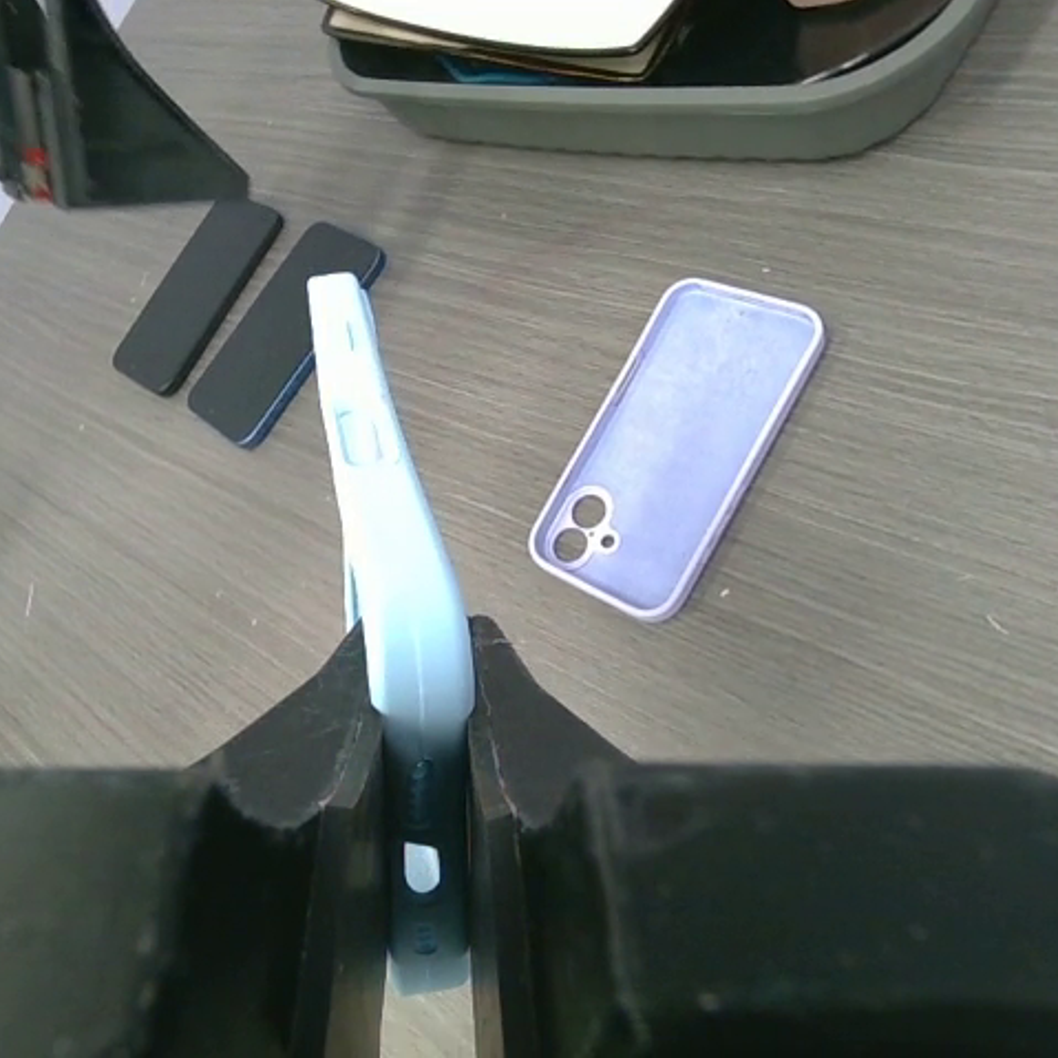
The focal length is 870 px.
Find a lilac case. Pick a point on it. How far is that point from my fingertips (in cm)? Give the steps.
Where the fingertips would meet: pixel (428, 631), depth ≈ 14.9 cm
Lilac case: pixel (681, 447), depth ≈ 38.0 cm
Forward = object depth - fingertip depth = 38.0 - 14.9 = 23.1 cm
Right of the fingertips ≈ 10.7 cm
Down from the fingertips ≈ -5.3 cm
Straight-line distance = √(forward² + right² + down²) = √(23.1² + 10.7² + (-5.3)²) = 26.0 cm
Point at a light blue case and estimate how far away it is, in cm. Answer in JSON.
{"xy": [387, 506], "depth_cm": 11.7}
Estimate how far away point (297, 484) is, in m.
0.488
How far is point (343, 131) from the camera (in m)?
0.574
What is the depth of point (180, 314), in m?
0.582
